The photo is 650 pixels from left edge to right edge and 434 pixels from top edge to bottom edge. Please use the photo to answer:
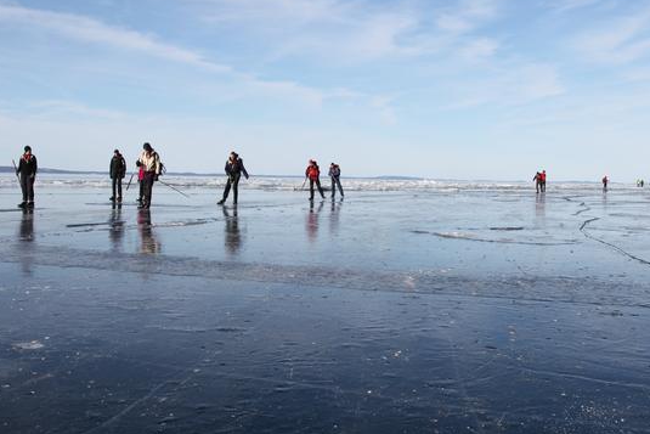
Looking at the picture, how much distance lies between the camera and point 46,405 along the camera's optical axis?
3731 mm

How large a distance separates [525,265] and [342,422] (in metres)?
6.74

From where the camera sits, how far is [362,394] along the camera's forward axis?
392cm

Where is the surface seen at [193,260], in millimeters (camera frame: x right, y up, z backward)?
(-2031, -672, -9692)

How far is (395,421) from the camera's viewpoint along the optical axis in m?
3.51

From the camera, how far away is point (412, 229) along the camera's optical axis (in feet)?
52.7

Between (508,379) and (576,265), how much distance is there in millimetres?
6003

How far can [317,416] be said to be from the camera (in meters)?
3.58

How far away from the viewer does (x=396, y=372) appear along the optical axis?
4.36 meters

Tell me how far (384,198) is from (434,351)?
33780 mm

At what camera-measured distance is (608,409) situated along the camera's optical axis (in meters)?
3.68

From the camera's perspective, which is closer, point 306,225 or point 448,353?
point 448,353

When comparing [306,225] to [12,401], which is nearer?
[12,401]

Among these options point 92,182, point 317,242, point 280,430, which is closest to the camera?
point 280,430

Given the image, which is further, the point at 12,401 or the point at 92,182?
the point at 92,182

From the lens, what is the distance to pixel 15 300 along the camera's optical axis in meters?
6.60

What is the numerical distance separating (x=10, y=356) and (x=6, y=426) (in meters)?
1.39

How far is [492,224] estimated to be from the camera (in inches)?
711

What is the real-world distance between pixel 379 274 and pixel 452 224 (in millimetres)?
9777

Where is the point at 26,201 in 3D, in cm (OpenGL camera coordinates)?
(-979, 54, -2052)

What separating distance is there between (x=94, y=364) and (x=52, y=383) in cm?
43

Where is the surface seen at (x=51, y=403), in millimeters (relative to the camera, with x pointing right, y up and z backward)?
(-1623, -1103, -3772)

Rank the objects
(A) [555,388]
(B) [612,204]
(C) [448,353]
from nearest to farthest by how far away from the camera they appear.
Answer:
(A) [555,388], (C) [448,353], (B) [612,204]
